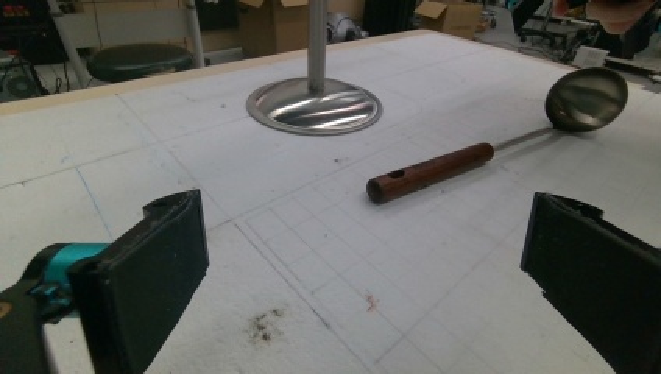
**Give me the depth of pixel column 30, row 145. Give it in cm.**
28.5 cm

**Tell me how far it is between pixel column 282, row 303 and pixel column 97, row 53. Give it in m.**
1.253 m

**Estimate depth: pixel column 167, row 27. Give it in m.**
1.524 m

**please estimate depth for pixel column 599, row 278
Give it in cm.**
7.1 cm

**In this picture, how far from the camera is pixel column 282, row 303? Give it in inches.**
7.1 in

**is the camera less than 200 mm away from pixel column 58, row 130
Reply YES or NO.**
NO

